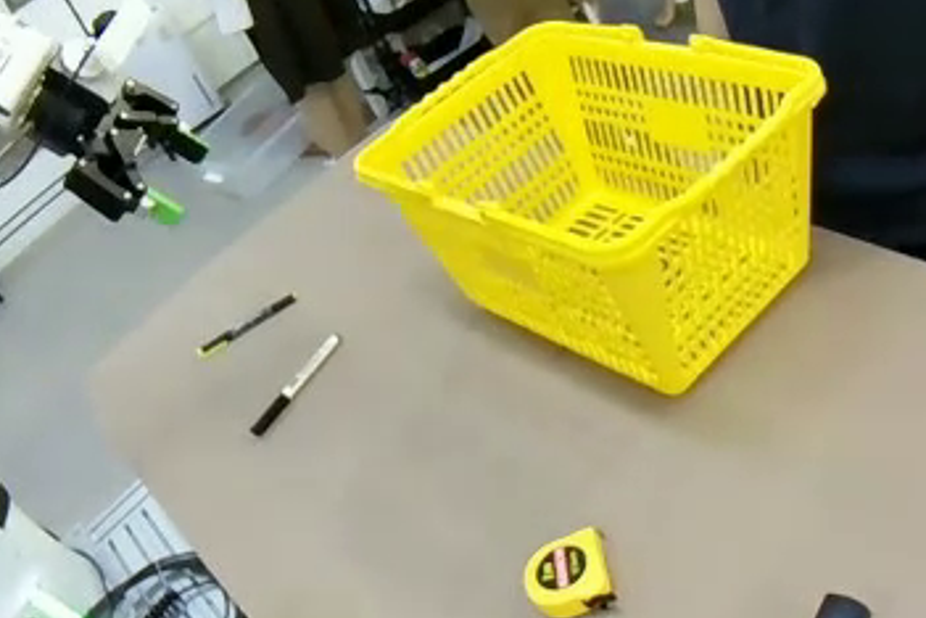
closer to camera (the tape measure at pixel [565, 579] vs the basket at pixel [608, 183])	the tape measure
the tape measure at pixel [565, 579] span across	2 inches
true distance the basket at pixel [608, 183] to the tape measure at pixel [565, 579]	19 inches
